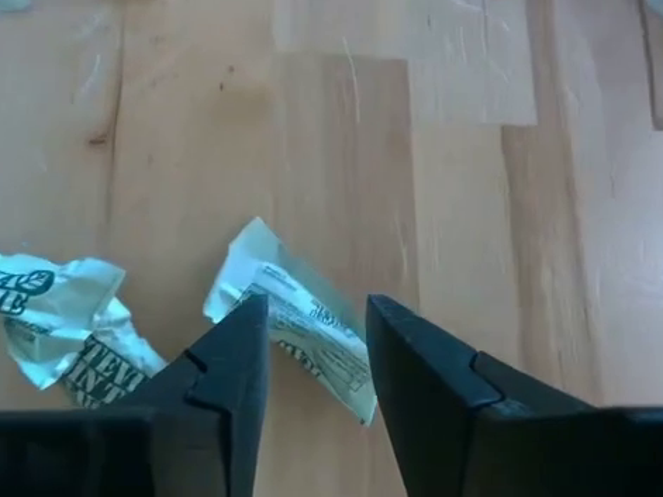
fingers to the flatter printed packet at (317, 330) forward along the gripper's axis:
11 millimeters
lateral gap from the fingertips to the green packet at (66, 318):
64 millimeters to the left
